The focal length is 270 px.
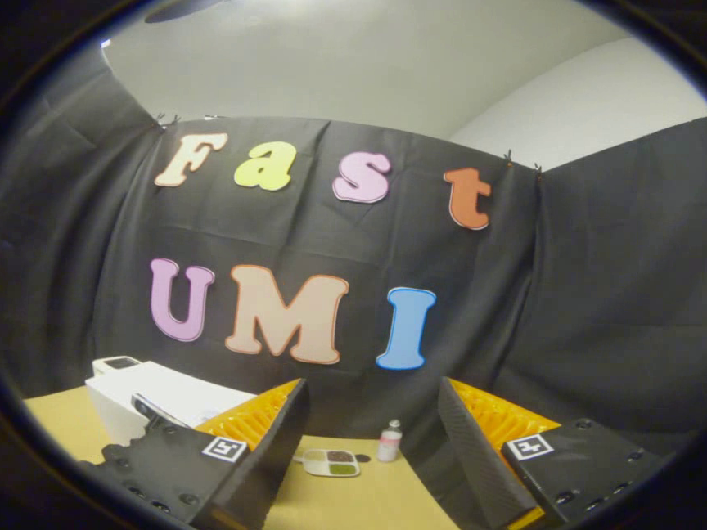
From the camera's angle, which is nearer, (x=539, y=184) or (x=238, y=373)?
(x=238, y=373)

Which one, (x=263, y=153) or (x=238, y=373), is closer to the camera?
(x=238, y=373)

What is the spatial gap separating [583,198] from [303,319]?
1.081m

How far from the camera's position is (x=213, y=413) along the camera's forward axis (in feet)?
1.382

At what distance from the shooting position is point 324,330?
77.5 centimetres

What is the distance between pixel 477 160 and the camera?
91.5 centimetres

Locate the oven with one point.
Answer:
[155,401]

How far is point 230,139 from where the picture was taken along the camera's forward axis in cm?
86.0

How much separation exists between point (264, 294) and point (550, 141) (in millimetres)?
1588

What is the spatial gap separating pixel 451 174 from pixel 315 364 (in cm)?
90.0

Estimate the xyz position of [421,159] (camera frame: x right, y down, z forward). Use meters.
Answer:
(0.255, -0.465, 0.905)

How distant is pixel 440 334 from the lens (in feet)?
2.706

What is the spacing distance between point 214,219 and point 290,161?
1.154ft

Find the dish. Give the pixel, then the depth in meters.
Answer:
[330, 463], 0.559 meters

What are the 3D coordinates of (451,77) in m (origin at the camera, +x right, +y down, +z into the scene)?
(0.710, -1.676, 1.413)

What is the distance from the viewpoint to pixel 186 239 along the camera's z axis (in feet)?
2.552

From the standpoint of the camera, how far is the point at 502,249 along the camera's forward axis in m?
0.865

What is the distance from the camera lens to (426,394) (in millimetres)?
781

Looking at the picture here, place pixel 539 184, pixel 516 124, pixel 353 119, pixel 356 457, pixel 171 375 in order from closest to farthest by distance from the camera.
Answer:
1. pixel 171 375
2. pixel 356 457
3. pixel 539 184
4. pixel 516 124
5. pixel 353 119

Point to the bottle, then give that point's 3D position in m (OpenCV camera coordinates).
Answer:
[388,442], at (0.090, 0.601, 0.607)
